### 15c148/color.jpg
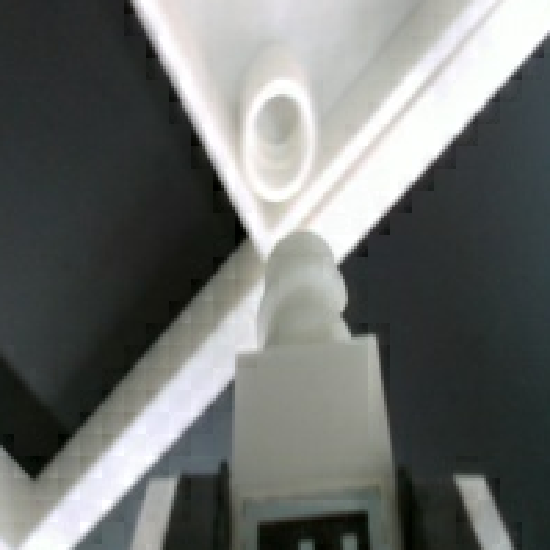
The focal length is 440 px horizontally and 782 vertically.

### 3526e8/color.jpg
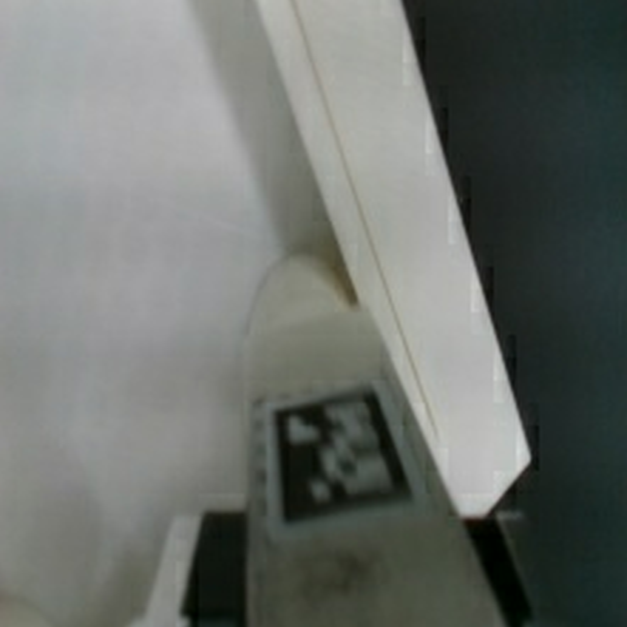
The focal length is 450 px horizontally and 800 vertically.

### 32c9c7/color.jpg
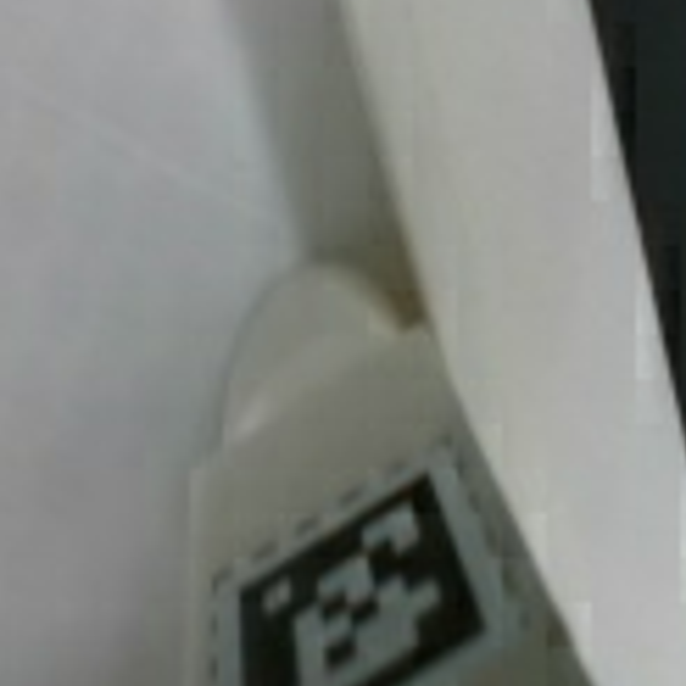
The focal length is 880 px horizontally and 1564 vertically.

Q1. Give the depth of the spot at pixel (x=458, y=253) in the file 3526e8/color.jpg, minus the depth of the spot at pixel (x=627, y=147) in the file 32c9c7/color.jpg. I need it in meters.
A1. -0.031 m

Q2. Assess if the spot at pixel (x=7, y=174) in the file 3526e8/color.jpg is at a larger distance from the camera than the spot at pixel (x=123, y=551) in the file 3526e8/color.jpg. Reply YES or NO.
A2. NO

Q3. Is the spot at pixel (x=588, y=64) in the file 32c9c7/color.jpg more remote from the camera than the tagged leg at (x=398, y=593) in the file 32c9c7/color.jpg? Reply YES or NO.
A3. YES

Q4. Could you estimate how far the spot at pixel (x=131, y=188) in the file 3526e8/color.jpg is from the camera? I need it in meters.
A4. approx. 0.129 m

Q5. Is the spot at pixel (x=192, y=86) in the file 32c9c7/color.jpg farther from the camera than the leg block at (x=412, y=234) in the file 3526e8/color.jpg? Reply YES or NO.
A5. YES

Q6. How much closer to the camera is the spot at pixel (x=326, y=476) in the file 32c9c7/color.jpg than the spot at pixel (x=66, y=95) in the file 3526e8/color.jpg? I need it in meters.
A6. 0.023 m

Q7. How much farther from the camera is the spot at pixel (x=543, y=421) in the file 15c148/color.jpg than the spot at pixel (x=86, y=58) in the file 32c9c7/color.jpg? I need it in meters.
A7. 0.125 m

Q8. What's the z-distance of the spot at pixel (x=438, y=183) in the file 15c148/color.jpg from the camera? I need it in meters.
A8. approx. 0.203 m

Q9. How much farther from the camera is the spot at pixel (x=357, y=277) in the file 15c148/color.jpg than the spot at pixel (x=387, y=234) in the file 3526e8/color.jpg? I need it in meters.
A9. 0.103 m

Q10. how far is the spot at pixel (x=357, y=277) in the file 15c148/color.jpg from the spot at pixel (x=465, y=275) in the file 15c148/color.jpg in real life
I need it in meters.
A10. approx. 0.057 m

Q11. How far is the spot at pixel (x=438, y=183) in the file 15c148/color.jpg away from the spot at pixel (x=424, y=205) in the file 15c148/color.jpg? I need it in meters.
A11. approx. 0.008 m

